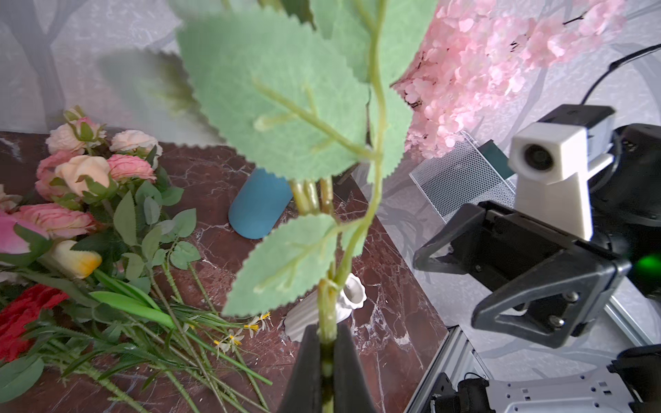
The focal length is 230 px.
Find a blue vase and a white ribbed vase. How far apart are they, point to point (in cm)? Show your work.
Blue vase: at (255, 220), depth ≈ 45.9 cm
White ribbed vase: at (301, 316), depth ≈ 40.6 cm
Offset across the image ≈ 18.2 cm
Depth offset = 45.9 - 40.6 = 5.3 cm
Distance = √(offset across the image² + depth offset²) = √(18.2² + 5.3²) = 19.0 cm
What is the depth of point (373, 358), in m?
0.524
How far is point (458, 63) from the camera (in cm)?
42.2
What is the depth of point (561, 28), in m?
0.400
